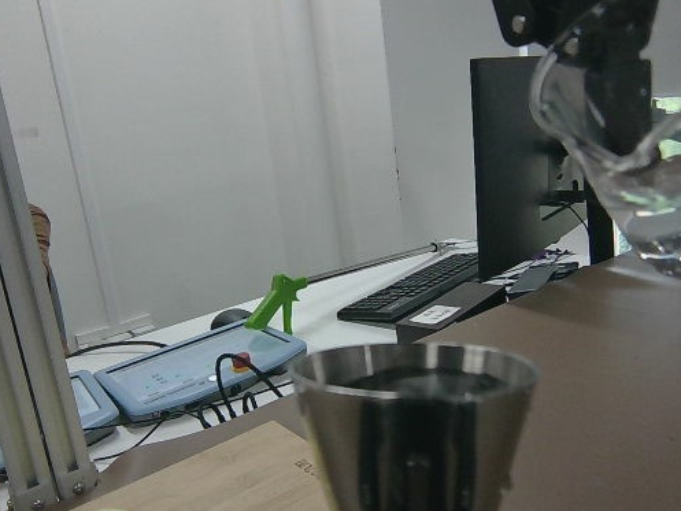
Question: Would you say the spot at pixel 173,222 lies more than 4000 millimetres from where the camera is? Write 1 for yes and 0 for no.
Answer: 0

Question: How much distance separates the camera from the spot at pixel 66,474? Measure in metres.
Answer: 0.549 metres

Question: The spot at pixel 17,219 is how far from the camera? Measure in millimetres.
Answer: 508 millimetres

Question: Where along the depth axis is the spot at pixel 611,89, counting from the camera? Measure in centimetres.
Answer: 15.1 centimetres

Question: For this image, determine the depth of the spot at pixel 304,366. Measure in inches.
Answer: 7.3 inches

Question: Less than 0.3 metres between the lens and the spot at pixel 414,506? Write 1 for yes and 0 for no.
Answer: 1

